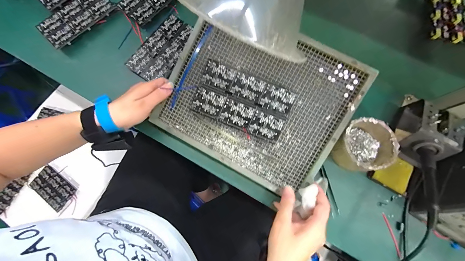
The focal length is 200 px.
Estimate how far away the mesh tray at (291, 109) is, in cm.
33.2
